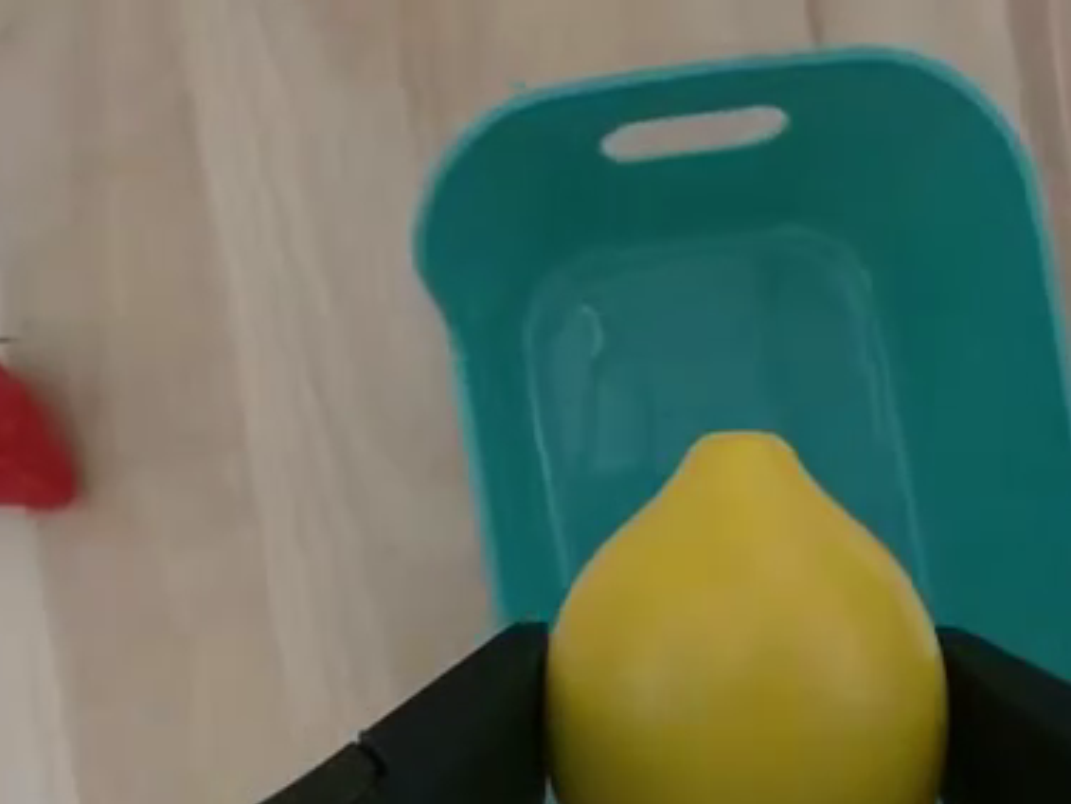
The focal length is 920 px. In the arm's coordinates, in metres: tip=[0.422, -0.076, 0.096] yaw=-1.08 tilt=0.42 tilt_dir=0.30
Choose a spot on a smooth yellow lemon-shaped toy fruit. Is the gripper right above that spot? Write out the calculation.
Smooth yellow lemon-shaped toy fruit: pixel (748, 677)
Going straight down, the gripper lands at: (754, 677)
Error right in the picture ~ -0.005 m
Error up in the picture ~ 0.004 m
Picture right, in the arm's axes = (cos(yaw), sin(yaw)) = (cos(-1.08), sin(-1.08)) = (0.471, -0.882)
Picture up, in the arm's axes = (-sin(yaw), cos(yaw)) = (0.882, 0.471)
Move = error right * picture right + error up * picture up = -0.005 * (0.471, -0.882) + 0.004 * (0.882, 0.471) = (0.001, 0.006) m
New position = tip + move = (0.422, -0.076) + (0.001, 0.006) = (0.423, -0.070) m
Distance to move = sqrt(0.001**2 + 0.006**2) = 0.006 m
Lined up (within 0.02 m)? 0.006 < 0.02, so yes
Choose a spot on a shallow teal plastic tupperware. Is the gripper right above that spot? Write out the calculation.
Shallow teal plastic tupperware: pixel (785, 282)
Going straight down, the gripper lands at: (754, 677)
Error right in the picture ~ 0.024 m
Error up in the picture ~ 0.078 m
Picture right, in the arm's axes = (cos(yaw), sin(yaw)) = (cos(-1.08), sin(-1.08)) = (0.471, -0.882)
Picture up, in the arm's axes = (-sin(yaw), cos(yaw)) = (0.882, 0.471)
Move = error right * picture right + error up * picture up = 0.024 * (0.471, -0.882) + 0.078 * (0.882, 0.471) = (0.080, 0.016) m
New position = tip + move = (0.422, -0.076) + (0.080, 0.016) = (0.502, -0.060) m
Distance to move = sqrt(0.080**2 + 0.016**2) = 0.082 m
Lined up (within 0.02 m)? 0.082 >= 0.02, so no
